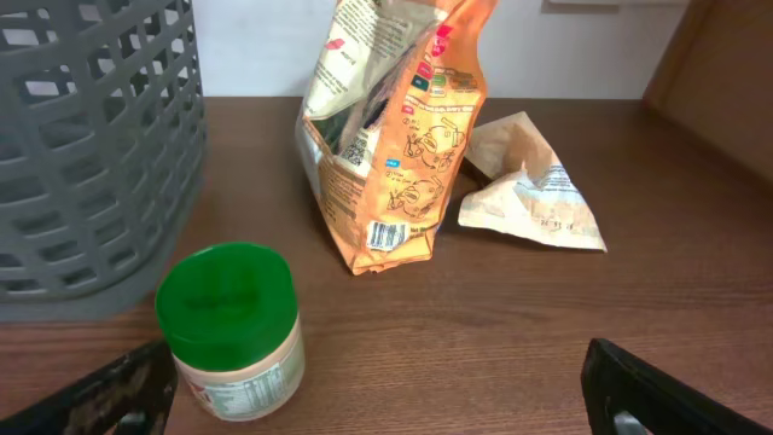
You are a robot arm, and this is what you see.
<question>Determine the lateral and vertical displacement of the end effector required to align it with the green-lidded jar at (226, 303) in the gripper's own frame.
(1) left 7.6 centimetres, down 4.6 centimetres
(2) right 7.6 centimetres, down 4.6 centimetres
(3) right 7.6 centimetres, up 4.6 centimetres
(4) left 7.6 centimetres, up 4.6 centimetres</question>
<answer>1</answer>
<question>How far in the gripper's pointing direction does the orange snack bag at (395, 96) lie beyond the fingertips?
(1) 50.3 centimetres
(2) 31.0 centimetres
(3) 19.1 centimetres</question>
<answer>3</answer>
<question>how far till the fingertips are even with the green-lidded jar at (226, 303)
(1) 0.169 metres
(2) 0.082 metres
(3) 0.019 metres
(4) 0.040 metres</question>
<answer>2</answer>
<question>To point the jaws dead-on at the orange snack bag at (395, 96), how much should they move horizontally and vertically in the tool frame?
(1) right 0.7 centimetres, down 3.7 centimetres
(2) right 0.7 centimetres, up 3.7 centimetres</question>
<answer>2</answer>
